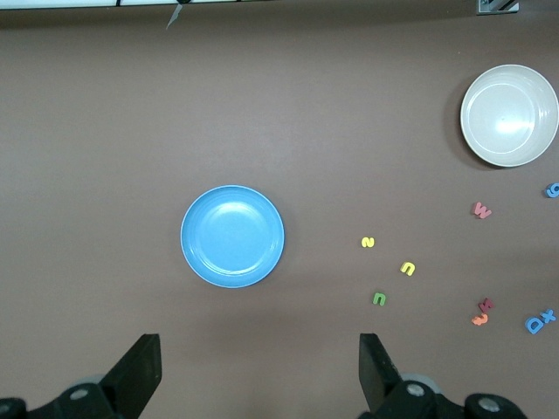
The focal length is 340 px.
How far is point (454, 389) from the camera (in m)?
0.70
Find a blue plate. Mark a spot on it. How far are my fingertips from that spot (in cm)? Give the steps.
Where the fingertips would meet: pixel (260, 341), depth ≈ 16.4 cm
Blue plate: pixel (231, 230), depth ≈ 66.5 cm
Ahead = object depth − fingertip depth = 66.5 − 16.4 = 50.1 cm
Right of the fingertips ≈ -8.8 cm
Down from the fingertips ≈ -2.8 cm
Distance = √(ahead² + right² + down²) = √(50.1² + (-8.8)² + (-2.8)²) = 50.9 cm
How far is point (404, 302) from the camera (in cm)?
69.1
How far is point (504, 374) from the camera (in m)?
0.71
